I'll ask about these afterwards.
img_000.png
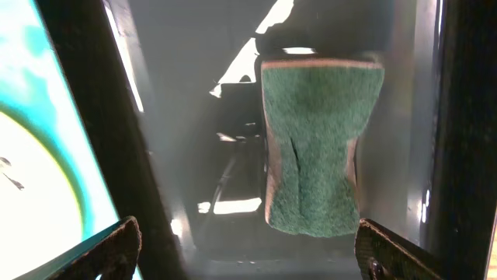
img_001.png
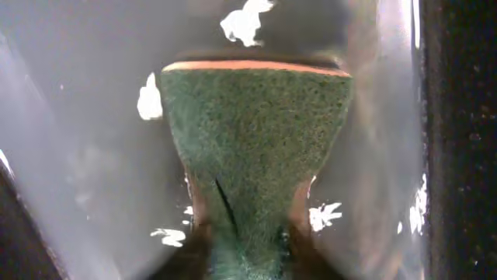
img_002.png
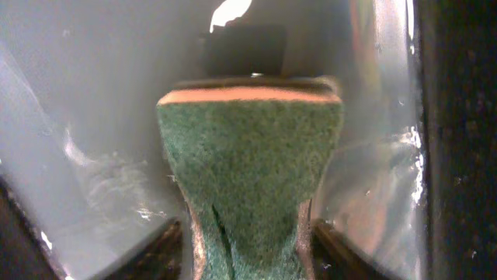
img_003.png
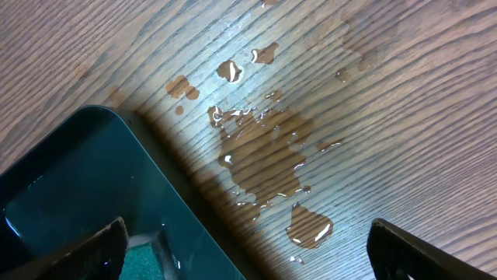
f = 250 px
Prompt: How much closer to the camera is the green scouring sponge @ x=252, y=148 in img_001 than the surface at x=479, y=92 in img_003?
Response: 10.5 cm

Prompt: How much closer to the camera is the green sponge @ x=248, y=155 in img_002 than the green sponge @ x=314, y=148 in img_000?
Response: 4.9 cm

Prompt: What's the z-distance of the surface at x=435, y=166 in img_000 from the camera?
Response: 13.9 cm

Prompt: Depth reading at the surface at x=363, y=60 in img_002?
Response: 8.8 cm

